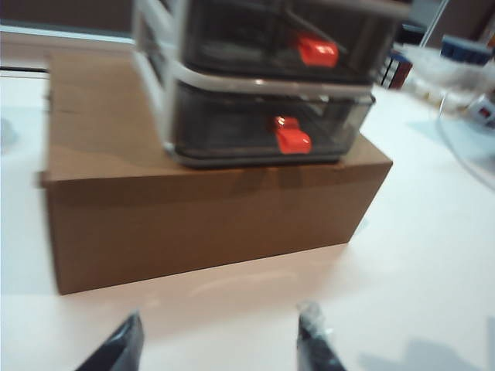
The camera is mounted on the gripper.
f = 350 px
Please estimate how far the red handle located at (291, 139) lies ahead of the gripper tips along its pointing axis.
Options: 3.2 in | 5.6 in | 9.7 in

5.6 in

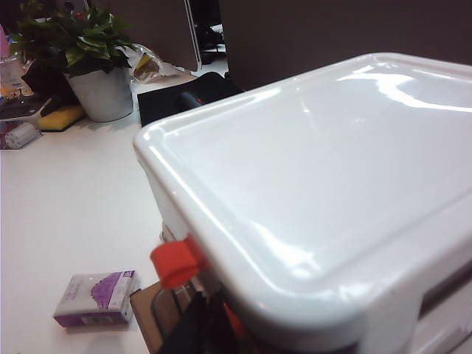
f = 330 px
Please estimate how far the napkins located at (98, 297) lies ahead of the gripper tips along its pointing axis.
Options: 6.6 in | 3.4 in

6.6 in

